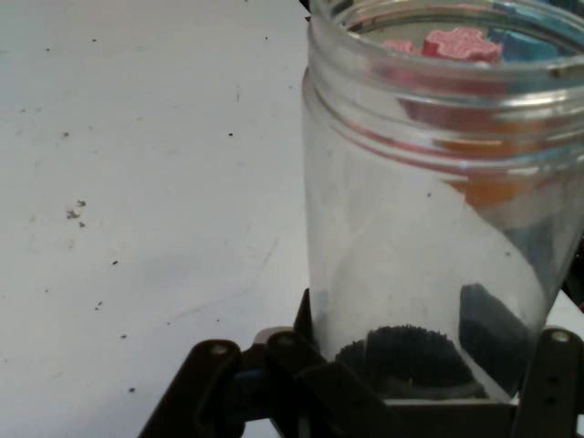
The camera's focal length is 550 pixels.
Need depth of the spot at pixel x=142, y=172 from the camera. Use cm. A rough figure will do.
about 36cm
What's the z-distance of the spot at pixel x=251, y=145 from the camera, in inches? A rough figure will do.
about 15in
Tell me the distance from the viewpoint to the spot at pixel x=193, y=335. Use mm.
about 266mm
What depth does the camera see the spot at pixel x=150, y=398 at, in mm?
about 242mm
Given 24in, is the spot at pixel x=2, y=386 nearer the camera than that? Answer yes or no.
yes
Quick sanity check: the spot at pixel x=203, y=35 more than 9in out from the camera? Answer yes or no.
yes
